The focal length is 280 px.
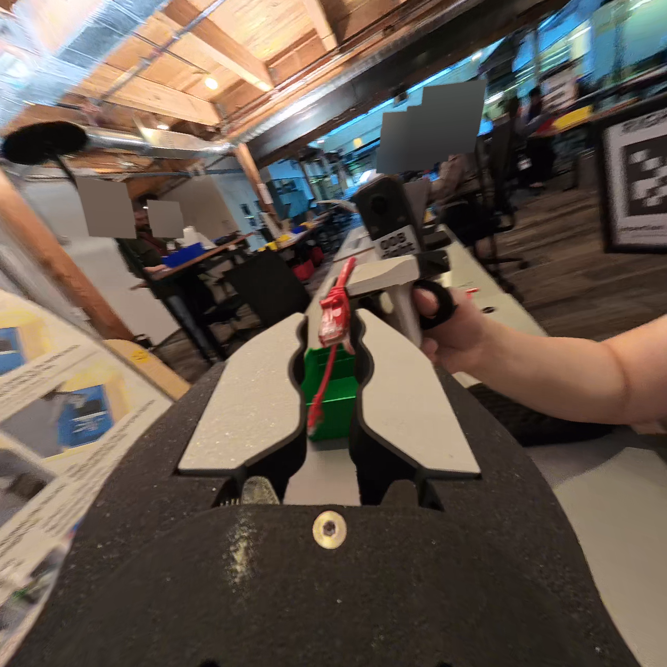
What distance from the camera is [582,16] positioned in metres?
4.440

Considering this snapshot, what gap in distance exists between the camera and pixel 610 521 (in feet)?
0.943

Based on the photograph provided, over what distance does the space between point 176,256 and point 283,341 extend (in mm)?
2581

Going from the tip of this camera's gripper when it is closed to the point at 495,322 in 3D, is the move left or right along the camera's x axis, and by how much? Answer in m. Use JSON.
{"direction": "right", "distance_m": 0.158}

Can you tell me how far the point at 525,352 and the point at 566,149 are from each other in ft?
18.798

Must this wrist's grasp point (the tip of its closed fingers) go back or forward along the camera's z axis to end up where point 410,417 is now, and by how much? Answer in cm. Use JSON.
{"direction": "back", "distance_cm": 6.8}

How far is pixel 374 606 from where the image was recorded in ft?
0.135

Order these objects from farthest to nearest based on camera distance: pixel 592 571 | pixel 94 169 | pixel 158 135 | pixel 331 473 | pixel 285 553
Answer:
1. pixel 94 169
2. pixel 158 135
3. pixel 331 473
4. pixel 592 571
5. pixel 285 553

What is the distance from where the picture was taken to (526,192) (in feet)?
13.592

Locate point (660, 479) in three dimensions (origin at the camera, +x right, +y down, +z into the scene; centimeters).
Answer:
(35.1, 15.7, 30.0)

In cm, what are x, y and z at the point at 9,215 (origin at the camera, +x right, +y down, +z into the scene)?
(-246.6, -89.7, 212.8)

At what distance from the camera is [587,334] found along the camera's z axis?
1.455 meters

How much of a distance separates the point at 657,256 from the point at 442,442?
265.9 centimetres

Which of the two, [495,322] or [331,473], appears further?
[331,473]

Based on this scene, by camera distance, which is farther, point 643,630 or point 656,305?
point 656,305

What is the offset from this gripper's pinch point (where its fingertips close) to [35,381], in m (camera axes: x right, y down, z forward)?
(-0.347, 0.065, 0.183)

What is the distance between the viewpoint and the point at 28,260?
143.07 inches

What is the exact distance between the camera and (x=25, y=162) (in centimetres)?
150.5

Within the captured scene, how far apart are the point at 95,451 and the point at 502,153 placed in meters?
2.347

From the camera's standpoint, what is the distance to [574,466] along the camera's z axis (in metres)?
0.342

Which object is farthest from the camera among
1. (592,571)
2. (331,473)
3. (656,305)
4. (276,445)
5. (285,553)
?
(656,305)

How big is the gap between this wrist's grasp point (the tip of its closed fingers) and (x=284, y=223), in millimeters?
4943

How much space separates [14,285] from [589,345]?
535.4 centimetres

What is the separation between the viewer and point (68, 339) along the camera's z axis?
0.375 m

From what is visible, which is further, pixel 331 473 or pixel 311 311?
pixel 311 311

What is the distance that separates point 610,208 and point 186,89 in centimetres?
623.9

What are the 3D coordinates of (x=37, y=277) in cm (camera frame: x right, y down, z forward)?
(-382.7, -72.5, 361.6)
